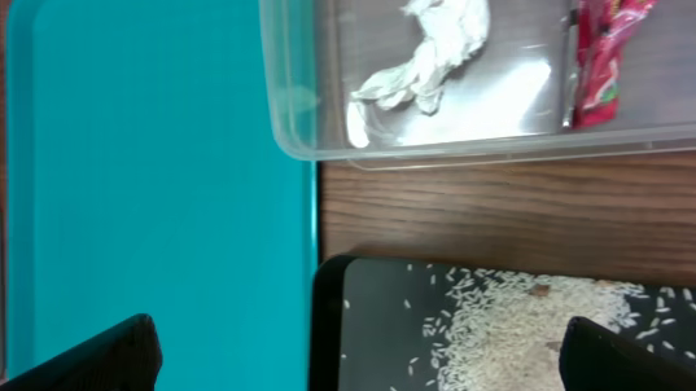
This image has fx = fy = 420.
Prompt: Estimate the distance from the fingertips to the teal tray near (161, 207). Give it in inches. Number only.
Response: 12.4

